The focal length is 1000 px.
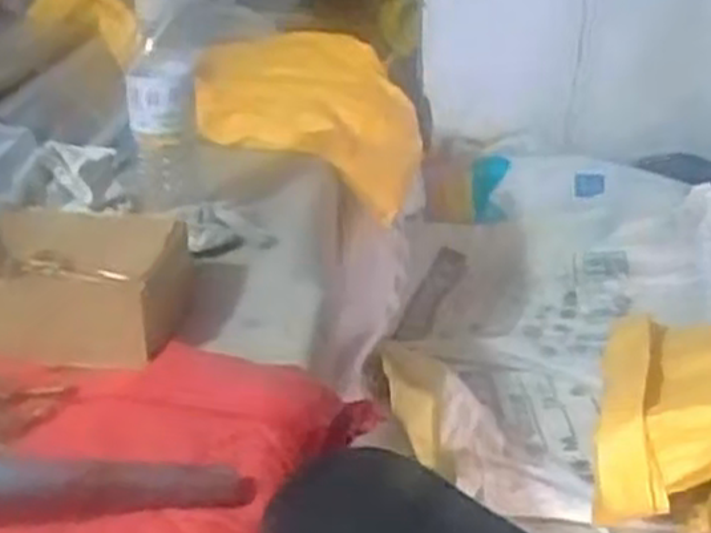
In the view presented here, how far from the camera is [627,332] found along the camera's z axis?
54.90 inches

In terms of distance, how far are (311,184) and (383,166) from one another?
192mm

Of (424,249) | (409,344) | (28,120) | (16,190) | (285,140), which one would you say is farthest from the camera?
(424,249)

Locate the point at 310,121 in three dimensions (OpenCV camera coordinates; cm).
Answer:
(-5.7, -18.0, 124.1)

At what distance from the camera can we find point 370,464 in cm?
54.2

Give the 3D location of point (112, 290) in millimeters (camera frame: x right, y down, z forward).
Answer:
(-175, 17, 714)

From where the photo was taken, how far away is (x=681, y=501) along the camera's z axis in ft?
3.98

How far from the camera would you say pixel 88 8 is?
1.21 meters

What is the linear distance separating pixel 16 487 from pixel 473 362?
1084 millimetres

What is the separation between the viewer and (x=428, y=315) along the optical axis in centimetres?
163.7

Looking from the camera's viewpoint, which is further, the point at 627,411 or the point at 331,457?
the point at 627,411

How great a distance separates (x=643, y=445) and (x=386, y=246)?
41.4cm

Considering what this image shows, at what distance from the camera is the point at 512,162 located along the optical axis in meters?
1.91

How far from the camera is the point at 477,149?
2078mm

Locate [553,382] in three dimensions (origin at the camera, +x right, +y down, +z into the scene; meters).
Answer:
(0.287, 0.168, 1.476)

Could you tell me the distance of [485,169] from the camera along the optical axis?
6.251 feet

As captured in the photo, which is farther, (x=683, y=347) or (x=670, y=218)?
(x=670, y=218)

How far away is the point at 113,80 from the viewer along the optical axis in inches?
46.67

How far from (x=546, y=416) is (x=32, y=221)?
2.696 feet

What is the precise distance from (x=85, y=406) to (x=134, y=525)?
0.489 ft

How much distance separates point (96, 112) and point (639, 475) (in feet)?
2.44

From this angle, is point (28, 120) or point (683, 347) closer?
point (28, 120)

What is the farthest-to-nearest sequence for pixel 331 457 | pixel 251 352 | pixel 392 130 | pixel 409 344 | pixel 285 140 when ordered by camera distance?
pixel 409 344, pixel 392 130, pixel 285 140, pixel 251 352, pixel 331 457
